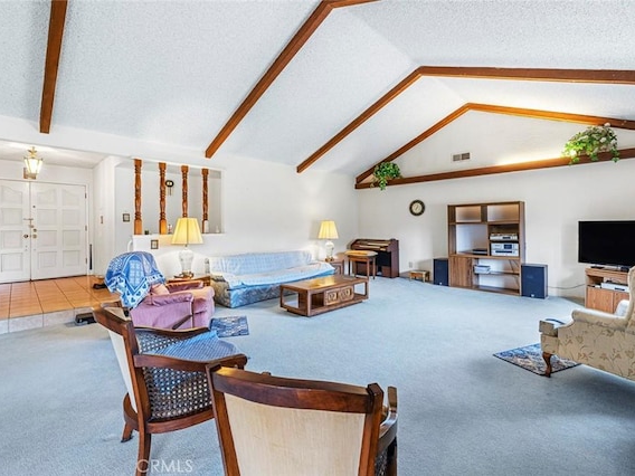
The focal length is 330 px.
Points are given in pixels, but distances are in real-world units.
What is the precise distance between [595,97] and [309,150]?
15.0 ft

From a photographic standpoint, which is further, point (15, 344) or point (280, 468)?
point (15, 344)

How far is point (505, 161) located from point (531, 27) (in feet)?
11.7

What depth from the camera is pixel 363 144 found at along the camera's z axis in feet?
23.4

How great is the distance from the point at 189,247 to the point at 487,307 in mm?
5038

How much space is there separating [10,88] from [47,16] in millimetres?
1225

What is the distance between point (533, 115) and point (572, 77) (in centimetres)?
194

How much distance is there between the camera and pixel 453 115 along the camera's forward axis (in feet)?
22.2

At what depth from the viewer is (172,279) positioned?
5.05 m

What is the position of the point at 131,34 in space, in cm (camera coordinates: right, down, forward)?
(-189, -207, 331)

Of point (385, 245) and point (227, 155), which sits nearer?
point (227, 155)

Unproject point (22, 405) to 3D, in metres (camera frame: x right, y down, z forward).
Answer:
(-2.11, 1.20, 2.33)

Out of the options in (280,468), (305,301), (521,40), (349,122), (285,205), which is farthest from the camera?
(285,205)

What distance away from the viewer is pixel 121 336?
1.50 m

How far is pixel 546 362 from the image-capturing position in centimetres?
281

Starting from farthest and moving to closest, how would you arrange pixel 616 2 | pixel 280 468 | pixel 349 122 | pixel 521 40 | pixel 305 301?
pixel 349 122, pixel 305 301, pixel 521 40, pixel 616 2, pixel 280 468

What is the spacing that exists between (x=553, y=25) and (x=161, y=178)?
5402 mm

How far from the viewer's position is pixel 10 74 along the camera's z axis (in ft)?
11.4

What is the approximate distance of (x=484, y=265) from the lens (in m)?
6.47

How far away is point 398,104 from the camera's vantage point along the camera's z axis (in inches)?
234

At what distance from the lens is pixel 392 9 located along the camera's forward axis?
3.43 metres

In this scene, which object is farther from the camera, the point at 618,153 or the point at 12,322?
the point at 618,153

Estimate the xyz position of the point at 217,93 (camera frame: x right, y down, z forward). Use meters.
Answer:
(-1.37, -1.99, 4.47)
